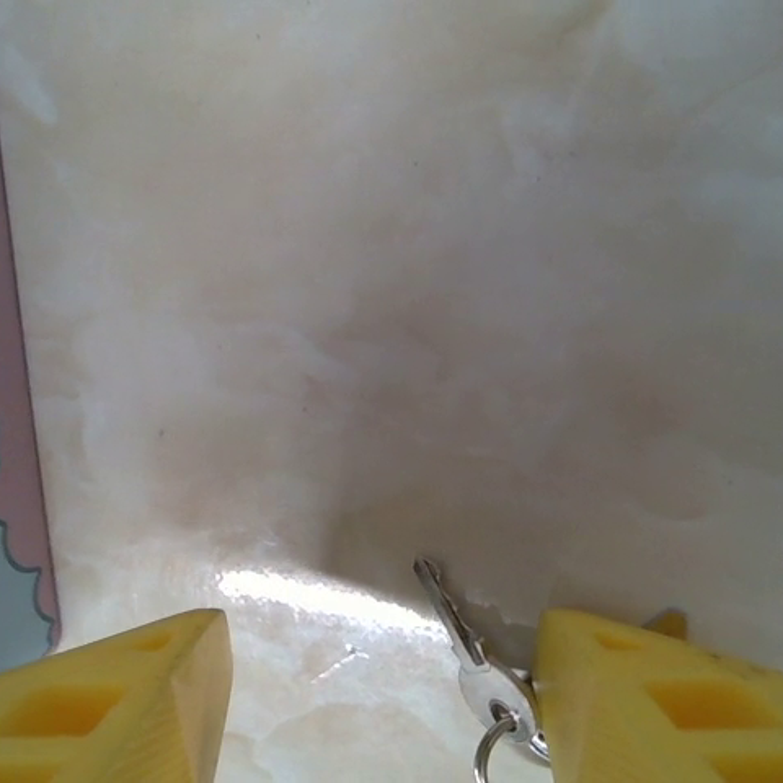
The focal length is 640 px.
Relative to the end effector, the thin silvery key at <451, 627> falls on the right.
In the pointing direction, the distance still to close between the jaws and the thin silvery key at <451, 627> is 0.5 centimeters.
